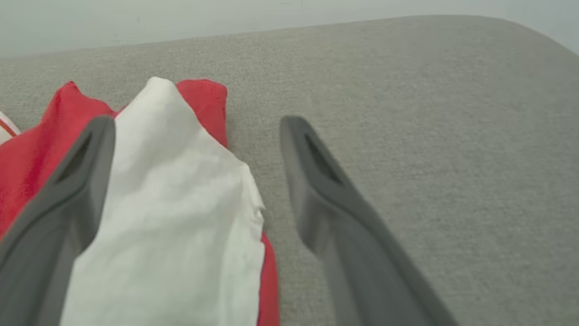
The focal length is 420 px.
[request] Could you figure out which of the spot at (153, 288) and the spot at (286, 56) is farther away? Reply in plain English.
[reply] The spot at (286, 56), by depth.
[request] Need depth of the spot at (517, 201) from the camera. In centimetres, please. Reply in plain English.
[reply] Looks like 25.6 centimetres.
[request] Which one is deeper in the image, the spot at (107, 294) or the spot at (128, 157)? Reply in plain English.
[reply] The spot at (128, 157), I'd say.
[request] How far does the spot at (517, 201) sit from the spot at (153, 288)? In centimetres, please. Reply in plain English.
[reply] I get 20.2 centimetres.
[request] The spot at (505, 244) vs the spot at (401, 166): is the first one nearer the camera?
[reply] yes
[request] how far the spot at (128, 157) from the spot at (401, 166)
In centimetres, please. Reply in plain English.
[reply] I get 17.0 centimetres.
